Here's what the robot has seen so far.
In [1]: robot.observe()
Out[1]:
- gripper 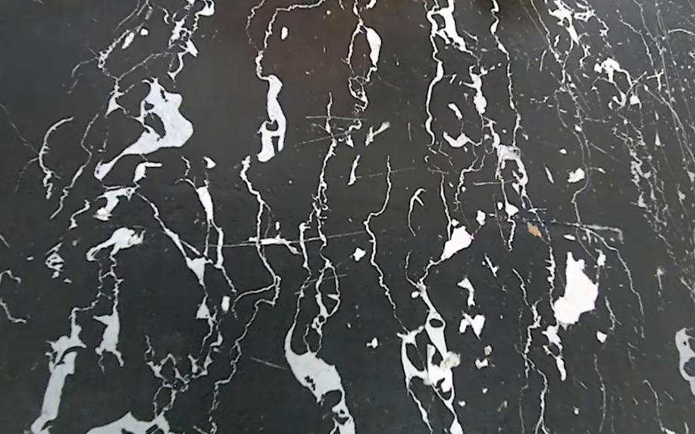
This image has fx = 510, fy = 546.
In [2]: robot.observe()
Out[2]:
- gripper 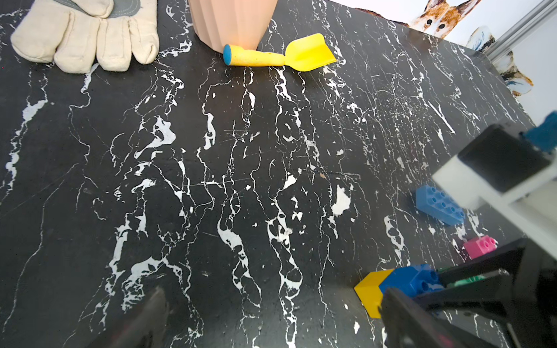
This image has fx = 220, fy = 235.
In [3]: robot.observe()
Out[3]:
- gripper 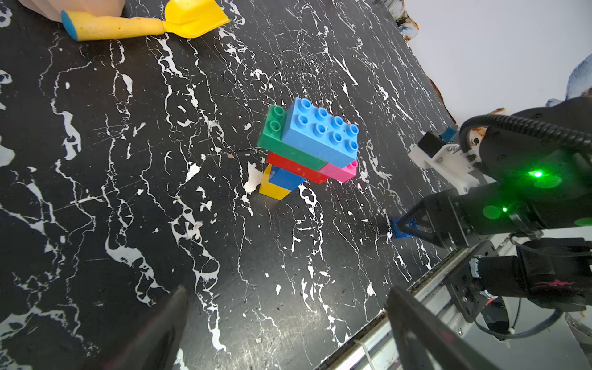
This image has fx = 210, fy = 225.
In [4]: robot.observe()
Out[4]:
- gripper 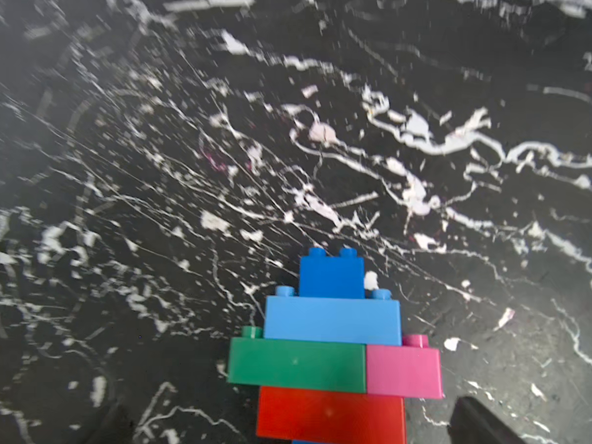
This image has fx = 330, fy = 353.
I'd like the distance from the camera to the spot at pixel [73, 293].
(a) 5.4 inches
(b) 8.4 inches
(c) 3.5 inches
(b) 8.4 inches
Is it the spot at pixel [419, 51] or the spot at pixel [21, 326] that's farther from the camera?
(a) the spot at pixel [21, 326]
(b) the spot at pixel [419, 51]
(b) the spot at pixel [419, 51]
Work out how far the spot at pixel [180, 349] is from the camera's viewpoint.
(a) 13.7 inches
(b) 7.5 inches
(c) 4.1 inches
(b) 7.5 inches
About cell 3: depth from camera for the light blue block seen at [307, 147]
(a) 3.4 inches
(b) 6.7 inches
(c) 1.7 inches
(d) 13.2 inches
(b) 6.7 inches
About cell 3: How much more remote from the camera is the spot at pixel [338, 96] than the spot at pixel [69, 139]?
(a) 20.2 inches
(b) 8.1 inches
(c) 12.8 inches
(b) 8.1 inches
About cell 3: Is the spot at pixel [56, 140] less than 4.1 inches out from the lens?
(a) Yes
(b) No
(b) No
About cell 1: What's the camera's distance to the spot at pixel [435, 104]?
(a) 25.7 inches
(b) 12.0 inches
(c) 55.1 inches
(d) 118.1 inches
(b) 12.0 inches
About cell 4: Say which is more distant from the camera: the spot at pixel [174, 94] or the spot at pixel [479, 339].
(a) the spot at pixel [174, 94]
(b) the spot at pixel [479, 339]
(a) the spot at pixel [174, 94]
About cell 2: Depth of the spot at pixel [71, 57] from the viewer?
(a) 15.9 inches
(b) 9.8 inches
(b) 9.8 inches
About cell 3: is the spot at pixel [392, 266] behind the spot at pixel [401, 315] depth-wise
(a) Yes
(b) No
(a) Yes
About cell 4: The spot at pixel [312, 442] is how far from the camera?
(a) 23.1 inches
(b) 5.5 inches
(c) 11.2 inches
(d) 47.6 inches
(b) 5.5 inches
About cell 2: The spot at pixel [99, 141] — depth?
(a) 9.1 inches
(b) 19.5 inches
(a) 9.1 inches
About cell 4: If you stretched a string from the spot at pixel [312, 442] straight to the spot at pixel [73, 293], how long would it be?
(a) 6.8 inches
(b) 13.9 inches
(a) 6.8 inches
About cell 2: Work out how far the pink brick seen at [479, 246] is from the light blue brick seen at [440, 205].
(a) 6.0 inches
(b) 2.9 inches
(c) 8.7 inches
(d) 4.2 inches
(b) 2.9 inches
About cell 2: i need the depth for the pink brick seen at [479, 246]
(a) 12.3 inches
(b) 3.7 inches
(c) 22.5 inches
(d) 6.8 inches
(a) 12.3 inches
